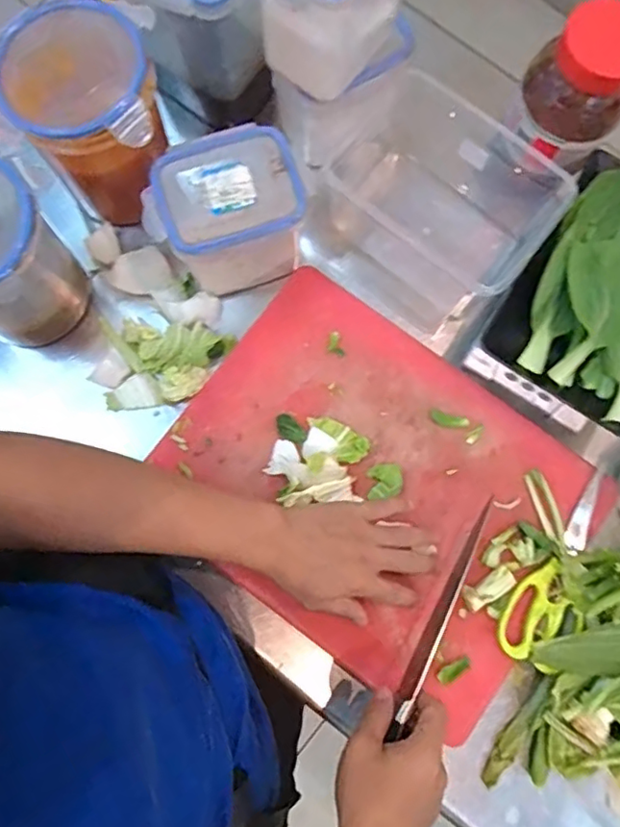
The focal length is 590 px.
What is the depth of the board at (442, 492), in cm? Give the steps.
Edge pixels: (171, 426), (512, 667)
True span ≈ 40.7 cm
Span in the image = √((512 - 171)² + (667 - 426)²) = 418 px
Depth = focal length × true span / span in the image = 590 × 40.7 / 418 = 57.4 cm
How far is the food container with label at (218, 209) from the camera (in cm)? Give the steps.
Edge pixels: (206, 136), (257, 286)
True span ≈ 15.3 cm
Span in the image = √((257 - 206)² + (286 - 136)²) = 158 px
Depth = focal length × true span / span in the image = 590 × 15.3 / 158 = 57.1 cm
